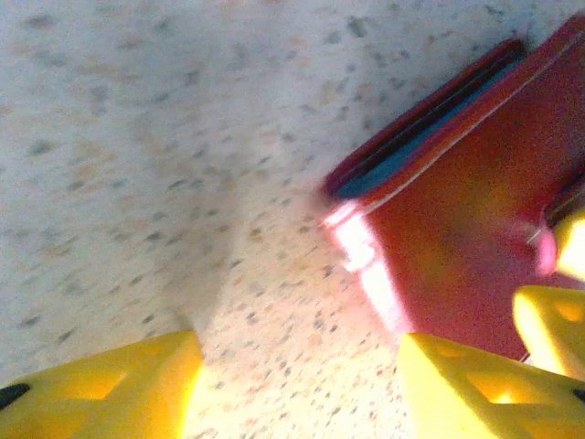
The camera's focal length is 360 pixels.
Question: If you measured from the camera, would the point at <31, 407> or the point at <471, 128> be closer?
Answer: the point at <31, 407>

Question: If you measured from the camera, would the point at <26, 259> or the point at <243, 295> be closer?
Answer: the point at <26, 259>

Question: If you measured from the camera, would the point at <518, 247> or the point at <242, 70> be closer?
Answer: the point at <242, 70>

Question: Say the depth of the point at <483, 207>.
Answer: 10.1 cm

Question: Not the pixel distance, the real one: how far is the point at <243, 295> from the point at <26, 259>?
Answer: 4.8 cm

